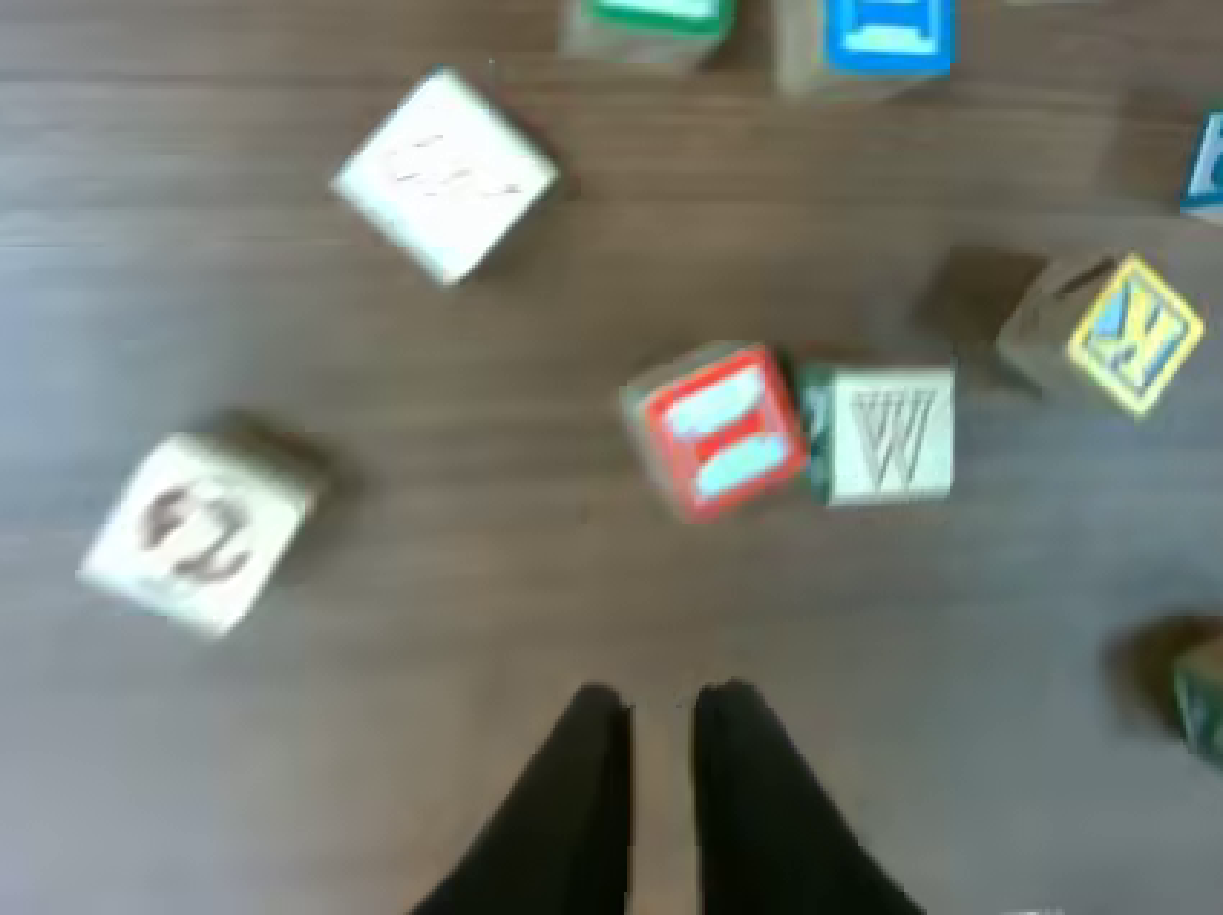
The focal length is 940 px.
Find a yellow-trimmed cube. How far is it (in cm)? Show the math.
Pixel: (1106, 329)
Edges: (1033, 284), (1170, 380)
Span in pixels = sqrt((1170 - 1033)**2 + (380 - 284)**2) = 167 px
Actual span ~ 4.2 cm
Distance from the camera = focal length * actual span / span in pixels = 940 * 4.2 / 167 = 23.6 cm
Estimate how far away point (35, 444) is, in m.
0.208
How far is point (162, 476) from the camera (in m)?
0.187
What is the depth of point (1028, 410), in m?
0.262
